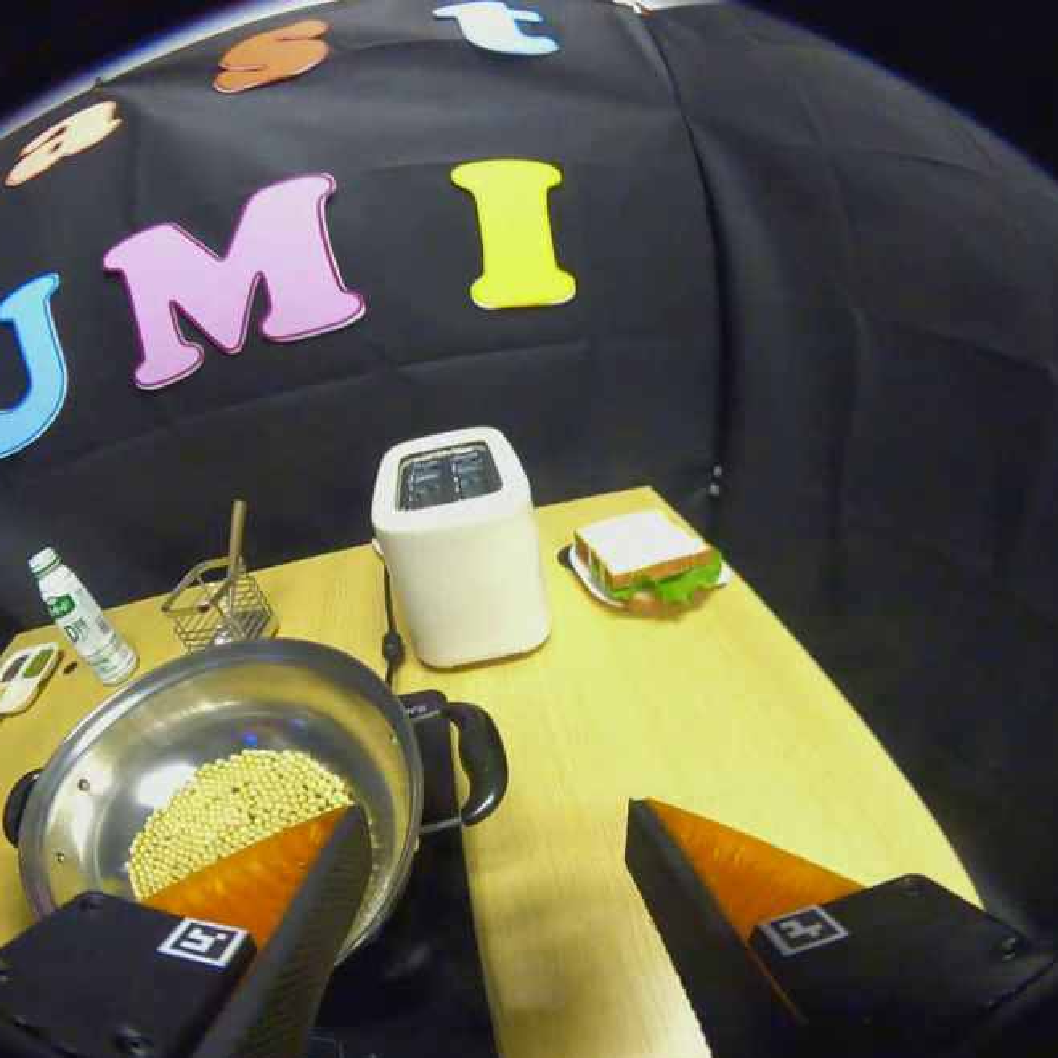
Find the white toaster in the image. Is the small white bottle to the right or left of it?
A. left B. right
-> A
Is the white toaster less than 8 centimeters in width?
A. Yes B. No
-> B
